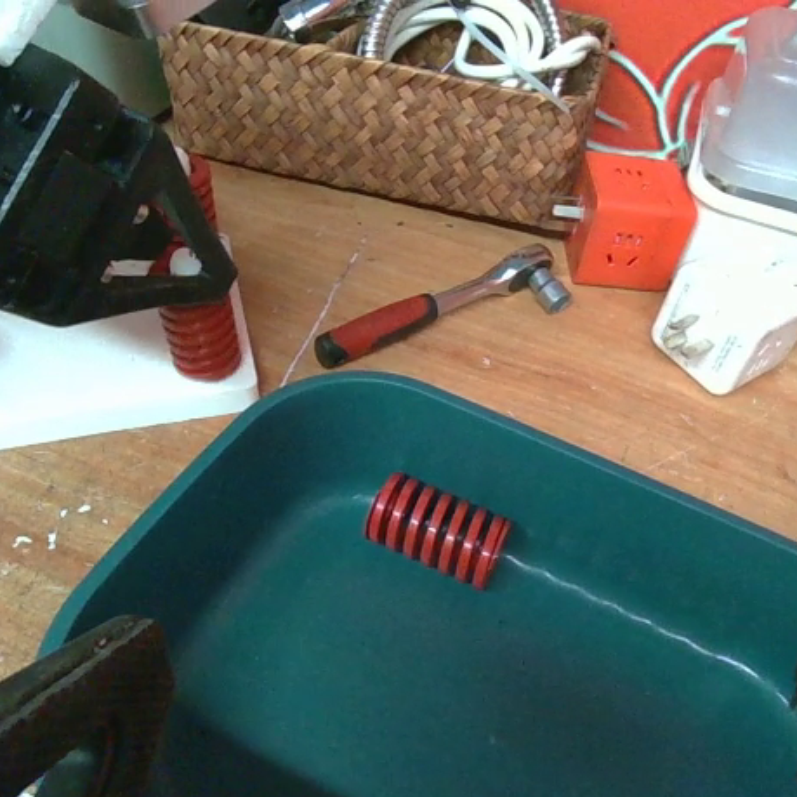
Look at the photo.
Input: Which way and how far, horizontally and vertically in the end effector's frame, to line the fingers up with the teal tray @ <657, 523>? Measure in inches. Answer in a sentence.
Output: The in-plane displacement from the gripper axis to the teal tray @ <657, 523> amounts to 2.4 in to the right and 2.8 in down.
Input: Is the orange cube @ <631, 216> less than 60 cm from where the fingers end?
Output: yes
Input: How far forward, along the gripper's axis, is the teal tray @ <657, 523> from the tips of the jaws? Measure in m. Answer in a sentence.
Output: Only counting the approach direction, the teal tray @ <657, 523> is forward of the fingertip plane by 0.127 m.
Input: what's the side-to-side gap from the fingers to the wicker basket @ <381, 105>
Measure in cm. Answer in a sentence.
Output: The horizontal offset in the image from the tool tip to the wicker basket @ <381, 105> is 6.3 cm to the left.
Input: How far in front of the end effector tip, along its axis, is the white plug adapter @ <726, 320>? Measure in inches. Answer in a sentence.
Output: In the pointing direction, the distance still to close between the jaws and the white plug adapter @ <726, 320> is 10.0 in.
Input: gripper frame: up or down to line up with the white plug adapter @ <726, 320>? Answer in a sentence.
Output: To aim directly at the white plug adapter @ <726, 320>, the end effector must shift, in its own frame, down.
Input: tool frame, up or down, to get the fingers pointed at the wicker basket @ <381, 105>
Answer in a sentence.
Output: For pointing at the wicker basket @ <381, 105>, the required vertical shift in the tool frame is up.
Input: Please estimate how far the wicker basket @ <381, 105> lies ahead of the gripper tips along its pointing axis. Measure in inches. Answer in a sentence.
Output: For the fingertips to be even with the wicker basket @ <381, 105>, the arm must advance 14.0 in.
